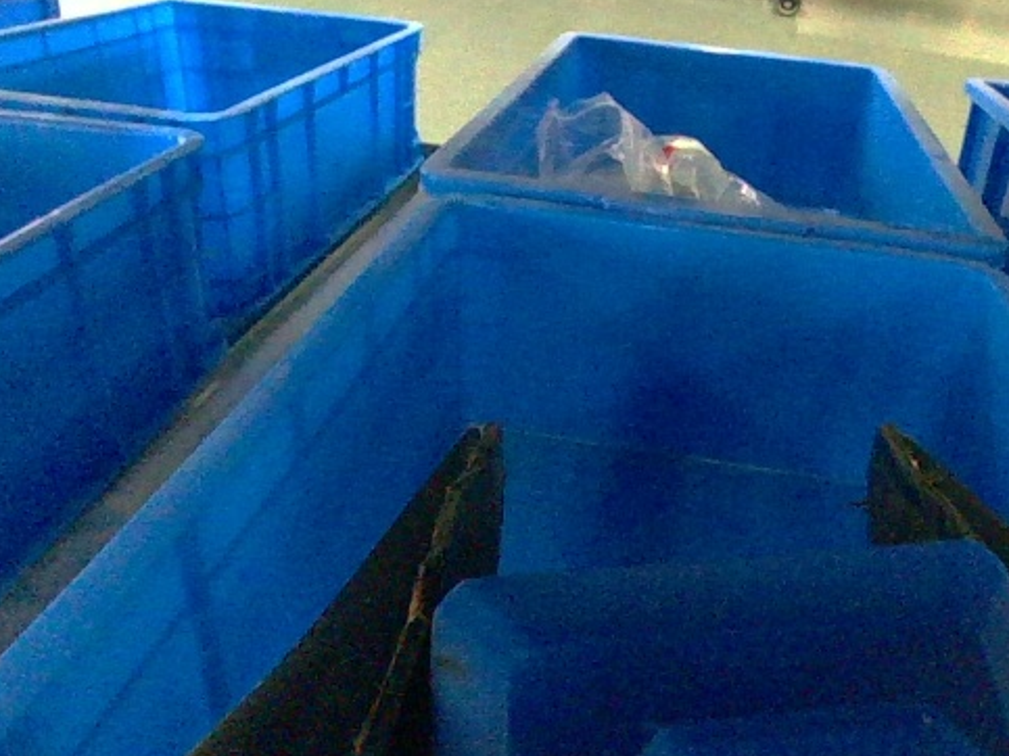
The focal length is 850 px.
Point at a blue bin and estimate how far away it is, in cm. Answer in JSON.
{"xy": [849, 180], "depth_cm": 88.3}
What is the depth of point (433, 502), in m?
0.08
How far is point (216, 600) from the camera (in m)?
0.27
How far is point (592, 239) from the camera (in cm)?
48.3
